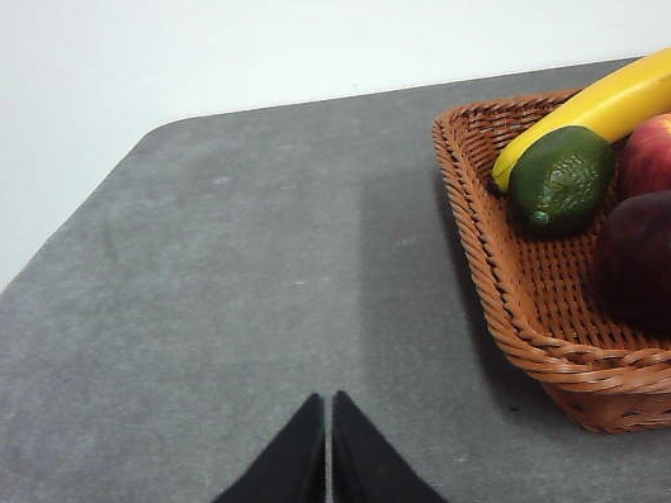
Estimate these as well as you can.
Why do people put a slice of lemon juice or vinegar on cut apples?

The acid slows down the browning of the cut flesh.

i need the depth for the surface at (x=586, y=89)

40.3 centimeters

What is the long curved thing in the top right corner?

a banana

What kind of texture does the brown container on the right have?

a woven texture

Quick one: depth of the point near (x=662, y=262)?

25.0 centimeters

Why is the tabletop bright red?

It's not red, it's grey.

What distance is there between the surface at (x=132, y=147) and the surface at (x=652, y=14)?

63.4 centimeters

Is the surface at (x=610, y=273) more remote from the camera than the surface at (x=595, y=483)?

yes

